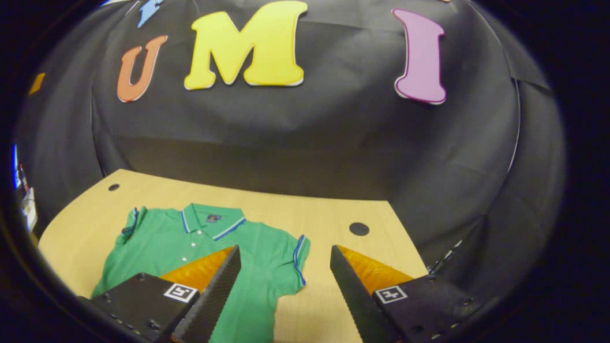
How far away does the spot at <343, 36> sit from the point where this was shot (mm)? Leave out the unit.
313
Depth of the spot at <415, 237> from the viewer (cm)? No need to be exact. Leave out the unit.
52
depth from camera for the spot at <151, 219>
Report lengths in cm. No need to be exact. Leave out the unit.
34
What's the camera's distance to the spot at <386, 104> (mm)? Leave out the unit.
380
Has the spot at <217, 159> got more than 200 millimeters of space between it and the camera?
Yep
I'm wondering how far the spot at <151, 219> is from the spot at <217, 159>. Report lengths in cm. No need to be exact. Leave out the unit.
28
